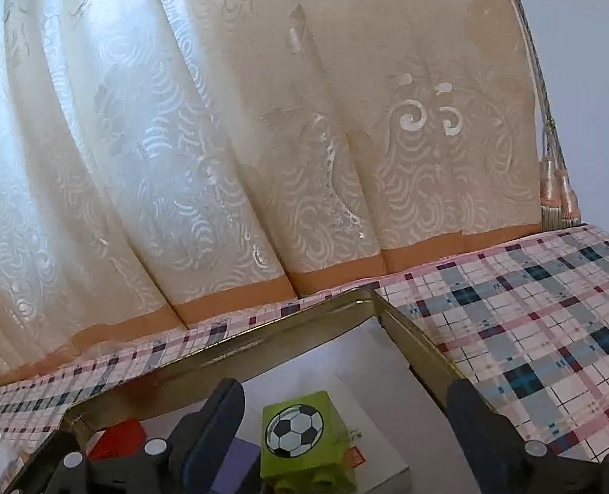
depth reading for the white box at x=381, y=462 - 11.5 centimeters
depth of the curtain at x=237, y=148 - 28.7 centimeters
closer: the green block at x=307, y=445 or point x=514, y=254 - the green block at x=307, y=445
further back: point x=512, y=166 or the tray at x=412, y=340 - point x=512, y=166
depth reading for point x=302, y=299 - 33.1 centimeters
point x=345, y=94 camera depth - 25.3 centimeters
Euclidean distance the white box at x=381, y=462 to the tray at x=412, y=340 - 7.9 centimeters
